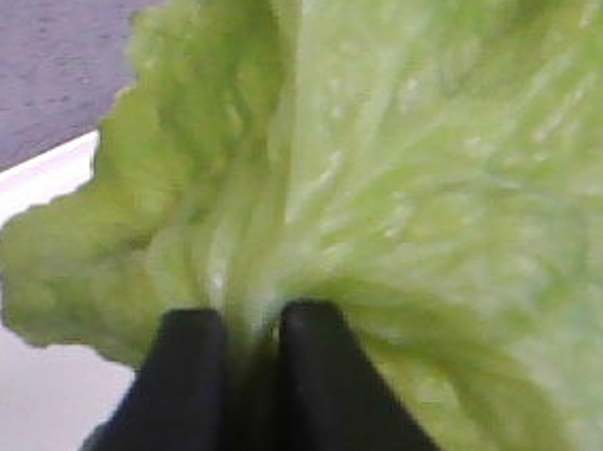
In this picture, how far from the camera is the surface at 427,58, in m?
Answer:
It's roughly 0.132 m from the lens.
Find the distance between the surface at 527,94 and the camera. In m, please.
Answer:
It's about 0.136 m away.
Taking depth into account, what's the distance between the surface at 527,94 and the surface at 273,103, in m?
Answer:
That's roughly 0.033 m.
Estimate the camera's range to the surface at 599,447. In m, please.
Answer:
0.121 m, roughly.
